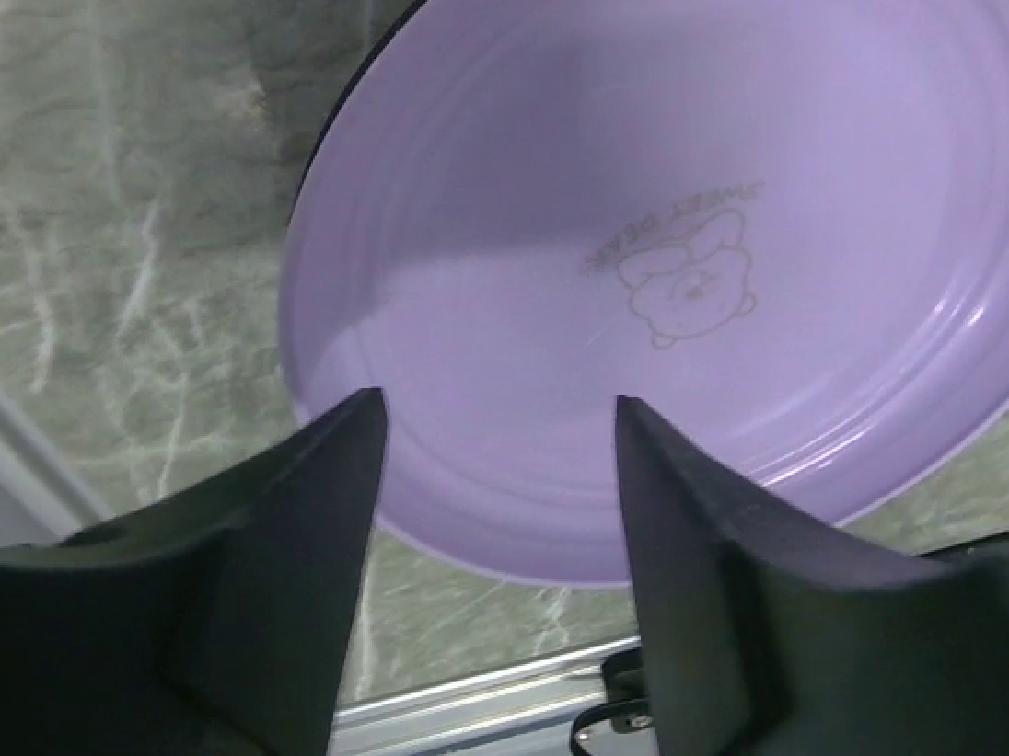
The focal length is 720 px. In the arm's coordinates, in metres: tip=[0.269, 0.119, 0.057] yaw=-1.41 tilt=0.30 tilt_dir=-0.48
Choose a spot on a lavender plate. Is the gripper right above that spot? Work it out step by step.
Lavender plate: pixel (744, 155)
Spot straight below the gripper: (478, 308)
Error right in the image: about 0.064 m
Error up in the image: about 0.034 m
Image right, in the arm's axes = (cos(yaw), sin(yaw)) = (cos(-1.41), sin(-1.41)) = (0.160, -0.987)
Image up, in the arm's axes = (-sin(yaw), cos(yaw)) = (0.987, 0.160)
Move = error right * image right + error up * image up = 0.064 * (0.160, -0.987) + 0.034 * (0.987, 0.160) = (0.044, -0.058) m
New position = tip + move = (0.269, 0.119) + (0.044, -0.058) = (0.313, 0.061) m
Distance to move = sqrt(0.044^2 + (-0.058)^2) = 0.073 m
Lined up (within 0.02 m)? 0.073 >= 0.02, so no
